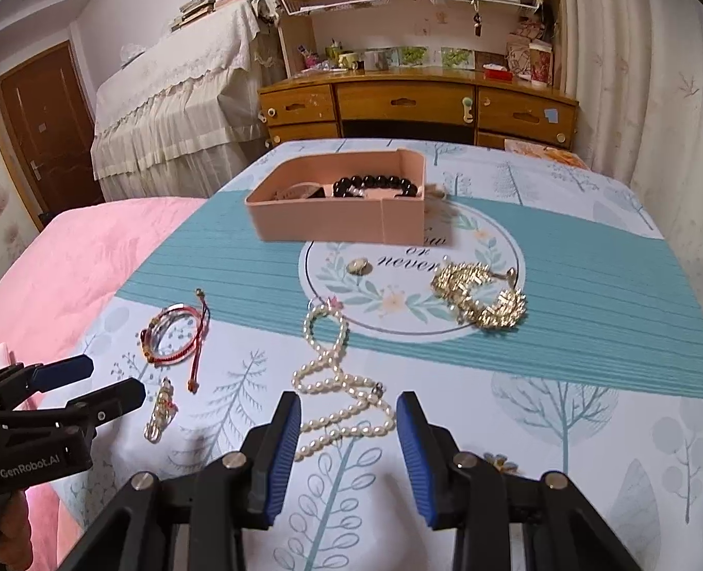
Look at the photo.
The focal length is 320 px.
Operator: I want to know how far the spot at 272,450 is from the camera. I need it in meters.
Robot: about 0.079 meters
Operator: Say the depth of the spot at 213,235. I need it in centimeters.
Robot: about 35.5 centimeters
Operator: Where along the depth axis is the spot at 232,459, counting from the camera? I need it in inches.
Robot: about 2.8 inches
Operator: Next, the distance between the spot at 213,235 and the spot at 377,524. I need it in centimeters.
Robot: about 34.5 centimeters
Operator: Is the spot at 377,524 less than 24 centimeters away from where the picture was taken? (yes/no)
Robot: yes
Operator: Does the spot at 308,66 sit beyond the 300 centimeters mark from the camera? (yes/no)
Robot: no
